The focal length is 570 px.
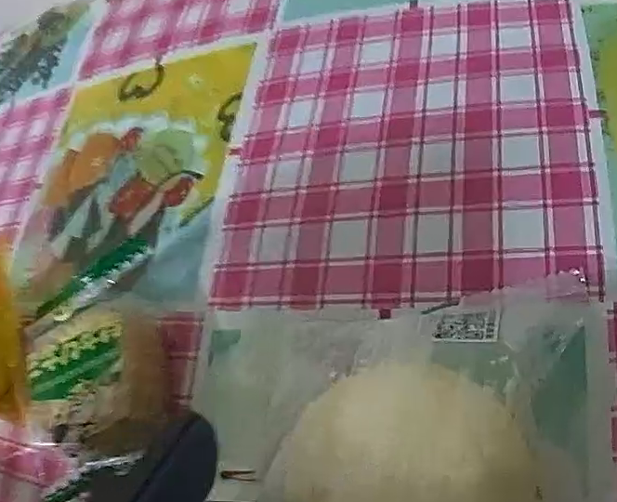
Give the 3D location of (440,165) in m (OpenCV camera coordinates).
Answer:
(0.041, -0.027, 0.174)

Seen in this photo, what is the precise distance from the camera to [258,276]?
0.18 meters

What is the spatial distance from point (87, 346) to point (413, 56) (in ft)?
0.50

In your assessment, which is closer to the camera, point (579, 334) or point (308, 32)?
point (579, 334)

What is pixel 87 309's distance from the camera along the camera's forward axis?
0.594 ft

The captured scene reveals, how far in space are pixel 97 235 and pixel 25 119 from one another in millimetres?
128

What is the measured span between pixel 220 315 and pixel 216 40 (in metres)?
0.13

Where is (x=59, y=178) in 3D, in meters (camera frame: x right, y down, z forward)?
(-0.123, -0.034, 0.258)

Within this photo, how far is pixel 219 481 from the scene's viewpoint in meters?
0.16

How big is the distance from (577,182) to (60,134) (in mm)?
246

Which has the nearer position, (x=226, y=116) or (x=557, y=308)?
(x=557, y=308)

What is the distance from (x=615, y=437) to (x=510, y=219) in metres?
0.07

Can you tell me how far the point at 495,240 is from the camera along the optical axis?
15.6 cm

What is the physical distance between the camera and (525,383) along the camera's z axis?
13.6cm

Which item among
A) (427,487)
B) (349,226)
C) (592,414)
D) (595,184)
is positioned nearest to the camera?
(427,487)

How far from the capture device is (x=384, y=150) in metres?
0.18

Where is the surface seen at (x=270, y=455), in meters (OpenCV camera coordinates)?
(-0.012, 0.058, 0.156)

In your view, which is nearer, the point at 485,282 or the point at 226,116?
the point at 485,282

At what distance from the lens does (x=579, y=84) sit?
167 mm

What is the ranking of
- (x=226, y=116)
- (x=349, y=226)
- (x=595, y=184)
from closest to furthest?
(x=595, y=184) → (x=349, y=226) → (x=226, y=116)

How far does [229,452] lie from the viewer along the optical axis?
0.16 m

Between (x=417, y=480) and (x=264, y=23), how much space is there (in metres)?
0.21

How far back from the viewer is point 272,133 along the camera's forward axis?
0.21 m
